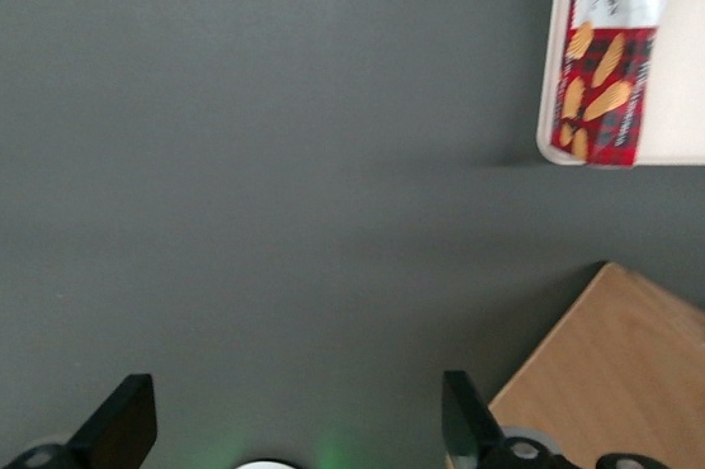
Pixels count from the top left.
In this image, is the box at x=616, y=42 less than 20 centimeters from the tips of the fingers? True or false? Answer: False.
